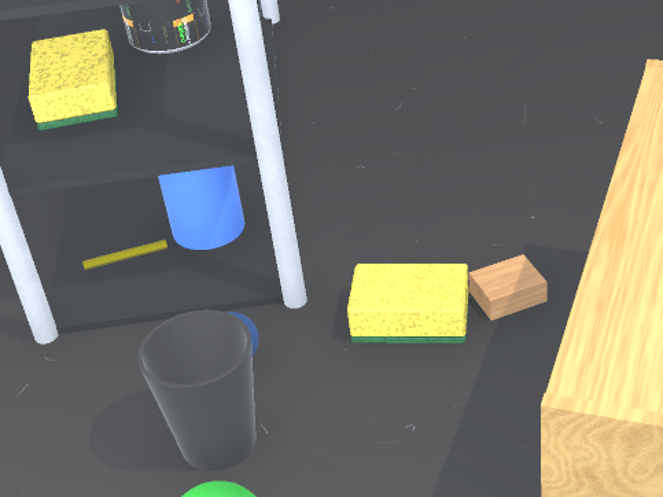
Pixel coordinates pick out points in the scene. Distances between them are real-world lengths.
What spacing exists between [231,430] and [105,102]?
0.974ft

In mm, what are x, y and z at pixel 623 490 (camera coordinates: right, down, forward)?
(145, 121, 578)

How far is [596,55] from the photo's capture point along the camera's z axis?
1242 millimetres

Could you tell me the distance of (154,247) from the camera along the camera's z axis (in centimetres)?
104.0

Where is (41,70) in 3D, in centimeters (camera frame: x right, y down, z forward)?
(-23.5, -14.4, 96.6)

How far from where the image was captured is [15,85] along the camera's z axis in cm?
133.1

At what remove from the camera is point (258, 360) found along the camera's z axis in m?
0.927

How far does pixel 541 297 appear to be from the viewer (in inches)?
36.87

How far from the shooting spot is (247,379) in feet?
2.644

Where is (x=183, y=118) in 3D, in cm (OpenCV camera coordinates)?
(-11.8, -10.3, 94.3)

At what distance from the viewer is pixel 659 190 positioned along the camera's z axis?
68.7 cm

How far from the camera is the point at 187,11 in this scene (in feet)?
3.330

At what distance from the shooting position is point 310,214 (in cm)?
107.3

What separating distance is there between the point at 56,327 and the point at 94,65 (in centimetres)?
21.7
